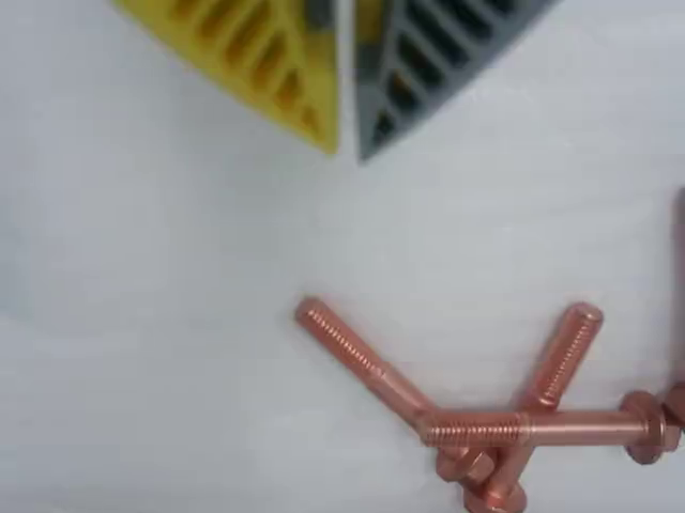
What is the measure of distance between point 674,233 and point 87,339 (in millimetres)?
206

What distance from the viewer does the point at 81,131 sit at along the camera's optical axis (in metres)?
0.160

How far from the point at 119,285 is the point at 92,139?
0.163 feet

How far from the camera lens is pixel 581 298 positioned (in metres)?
0.170

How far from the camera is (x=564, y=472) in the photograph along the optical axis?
0.179m

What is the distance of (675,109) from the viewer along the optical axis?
0.525 feet

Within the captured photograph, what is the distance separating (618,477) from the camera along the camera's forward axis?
0.587 feet

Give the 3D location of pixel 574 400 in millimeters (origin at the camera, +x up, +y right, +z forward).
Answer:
(-54, 87, 175)

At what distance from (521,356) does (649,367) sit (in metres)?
0.046

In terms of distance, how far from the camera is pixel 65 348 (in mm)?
171

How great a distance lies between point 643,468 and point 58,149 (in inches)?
9.26

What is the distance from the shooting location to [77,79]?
0.158 metres

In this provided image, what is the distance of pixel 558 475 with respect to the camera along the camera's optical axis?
0.585ft

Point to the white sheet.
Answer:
[160,321]

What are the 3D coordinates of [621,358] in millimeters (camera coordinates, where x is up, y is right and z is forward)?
(-38, 103, 173)
